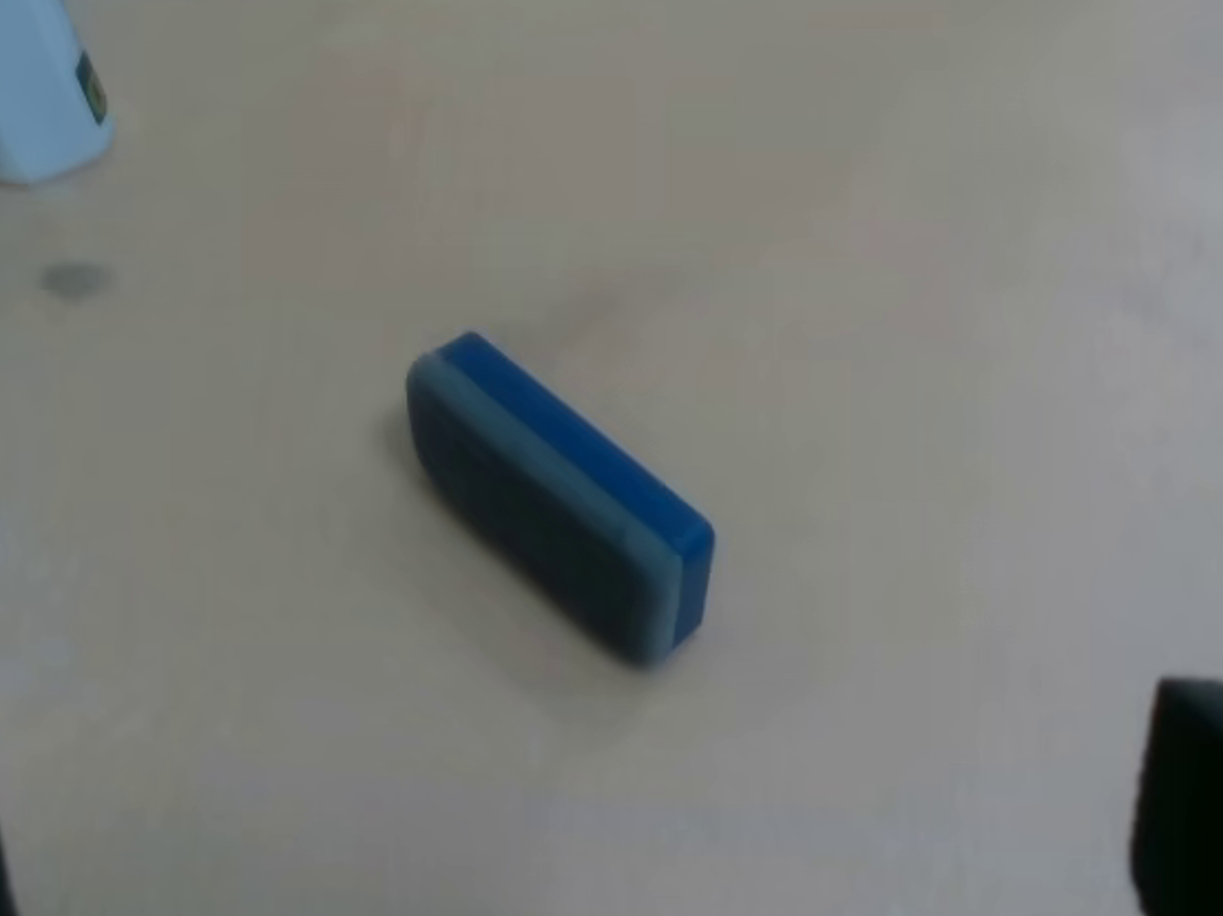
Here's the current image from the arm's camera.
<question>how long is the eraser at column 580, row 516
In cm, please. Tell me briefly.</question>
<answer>11.3 cm, roughly.</answer>
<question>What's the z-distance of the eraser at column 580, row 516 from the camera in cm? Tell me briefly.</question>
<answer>Around 37.6 cm.</answer>
